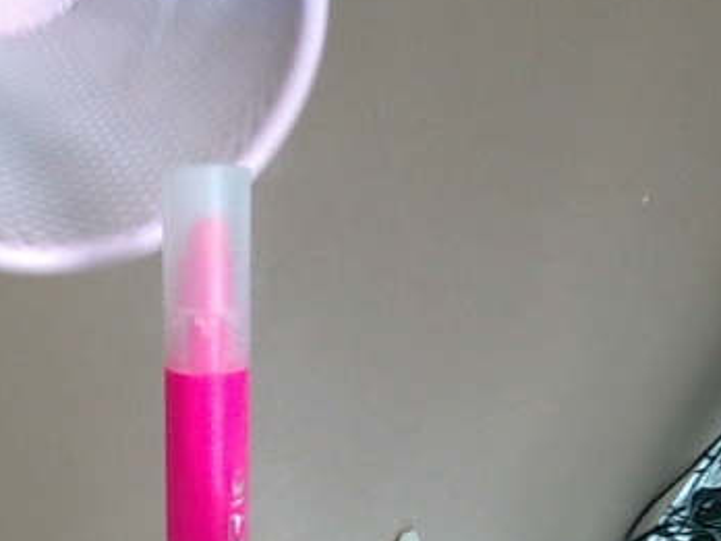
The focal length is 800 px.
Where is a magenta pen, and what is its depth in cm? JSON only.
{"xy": [208, 200], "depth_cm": 13.7}
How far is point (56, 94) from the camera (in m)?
0.197
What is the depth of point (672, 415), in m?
0.753
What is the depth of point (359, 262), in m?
0.368
